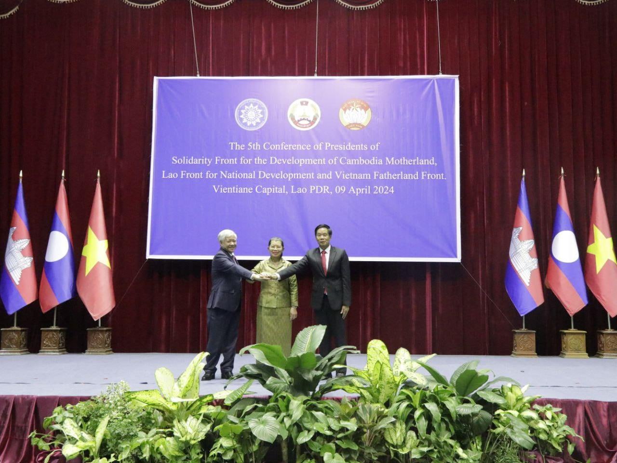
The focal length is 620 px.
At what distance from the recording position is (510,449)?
8.82ft

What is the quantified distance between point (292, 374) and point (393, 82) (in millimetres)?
3693

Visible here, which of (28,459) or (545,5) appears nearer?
(28,459)

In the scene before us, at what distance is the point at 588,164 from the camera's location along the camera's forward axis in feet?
19.3

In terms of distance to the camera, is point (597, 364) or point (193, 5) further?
point (193, 5)

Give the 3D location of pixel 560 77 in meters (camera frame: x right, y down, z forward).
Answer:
(2.43, -1.48, 5.96)

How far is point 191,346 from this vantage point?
582 cm

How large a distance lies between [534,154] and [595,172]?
607mm

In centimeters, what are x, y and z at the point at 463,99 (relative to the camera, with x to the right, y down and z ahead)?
(150, -127, 596)

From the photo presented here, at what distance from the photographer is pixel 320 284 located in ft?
13.4

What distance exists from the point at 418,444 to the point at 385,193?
3.29 metres

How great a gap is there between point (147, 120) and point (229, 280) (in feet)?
8.75

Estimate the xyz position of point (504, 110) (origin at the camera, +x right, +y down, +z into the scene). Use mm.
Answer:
(1881, -1162, 5930)

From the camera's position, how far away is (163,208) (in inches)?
226

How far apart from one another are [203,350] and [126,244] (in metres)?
1.29

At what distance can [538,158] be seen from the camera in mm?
5859

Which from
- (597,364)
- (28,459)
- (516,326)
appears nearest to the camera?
(28,459)

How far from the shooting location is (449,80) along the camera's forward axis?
577cm

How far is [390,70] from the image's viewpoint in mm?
6012

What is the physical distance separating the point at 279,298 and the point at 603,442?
6.72 ft

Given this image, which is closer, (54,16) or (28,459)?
(28,459)

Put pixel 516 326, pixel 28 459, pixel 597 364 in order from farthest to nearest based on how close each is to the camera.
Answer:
1. pixel 516 326
2. pixel 597 364
3. pixel 28 459

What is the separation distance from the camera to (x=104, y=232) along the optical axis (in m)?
5.67
